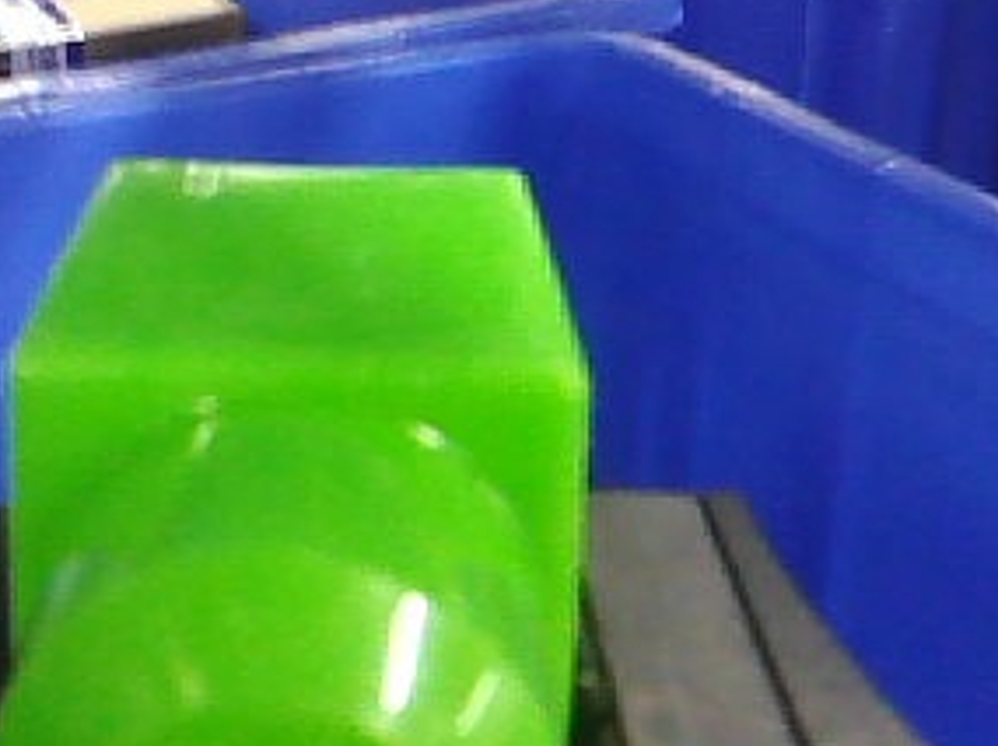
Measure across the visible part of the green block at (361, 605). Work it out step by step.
Actual size ≈ 2.9 cm
Edges: (13, 585), (580, 619)
Apparent size = sqrt((580 - 13)^2 + (619 - 585)^2) = 568 px
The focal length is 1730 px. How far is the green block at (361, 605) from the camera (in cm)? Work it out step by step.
Depth = focal length * actual size / apparent size = 1730 * 2.9 / 568 = 8.8 cm
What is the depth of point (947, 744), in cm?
46.0
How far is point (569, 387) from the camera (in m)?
0.088
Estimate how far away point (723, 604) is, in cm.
9.4
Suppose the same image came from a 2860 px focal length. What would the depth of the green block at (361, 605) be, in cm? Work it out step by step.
Depth = focal length * actual size / apparent size = 2860 * 2.9 / 568 = 14.6 cm
